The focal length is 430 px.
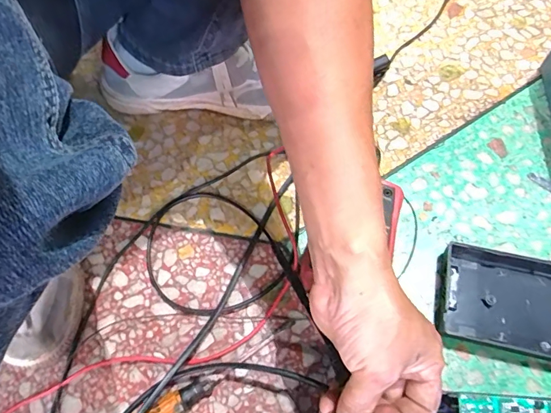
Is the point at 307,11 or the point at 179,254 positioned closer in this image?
the point at 307,11

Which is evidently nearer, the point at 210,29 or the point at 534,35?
the point at 210,29

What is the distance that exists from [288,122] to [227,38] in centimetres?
16.2

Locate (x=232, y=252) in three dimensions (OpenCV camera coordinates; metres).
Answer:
(-0.045, 0.046, 0.439)

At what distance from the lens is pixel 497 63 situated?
554mm

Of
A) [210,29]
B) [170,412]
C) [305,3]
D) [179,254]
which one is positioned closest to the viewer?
[305,3]

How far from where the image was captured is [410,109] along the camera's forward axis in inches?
20.52

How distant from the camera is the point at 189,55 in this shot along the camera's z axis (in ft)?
1.36

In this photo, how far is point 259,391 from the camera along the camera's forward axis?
38.0 cm

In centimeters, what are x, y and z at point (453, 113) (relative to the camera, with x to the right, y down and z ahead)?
(21.2, -11.1, 51.9)

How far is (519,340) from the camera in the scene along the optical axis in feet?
1.32

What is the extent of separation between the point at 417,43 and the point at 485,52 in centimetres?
8.6

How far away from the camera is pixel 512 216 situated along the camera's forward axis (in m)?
0.46

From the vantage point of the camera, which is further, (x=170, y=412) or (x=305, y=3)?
(x=170, y=412)

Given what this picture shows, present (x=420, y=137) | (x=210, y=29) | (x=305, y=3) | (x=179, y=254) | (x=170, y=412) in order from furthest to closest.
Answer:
(x=420, y=137) > (x=179, y=254) > (x=210, y=29) > (x=170, y=412) > (x=305, y=3)

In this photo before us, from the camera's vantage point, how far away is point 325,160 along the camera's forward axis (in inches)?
10.74

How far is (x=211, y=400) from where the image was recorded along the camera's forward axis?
37.8 centimetres

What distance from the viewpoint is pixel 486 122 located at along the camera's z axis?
1.680 ft

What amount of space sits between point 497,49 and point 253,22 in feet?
1.39

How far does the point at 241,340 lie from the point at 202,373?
0.149 ft

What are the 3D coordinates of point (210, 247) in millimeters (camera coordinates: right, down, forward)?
(-68, 42, 441)

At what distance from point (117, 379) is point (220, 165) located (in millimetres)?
237

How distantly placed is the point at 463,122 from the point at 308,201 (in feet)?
1.03
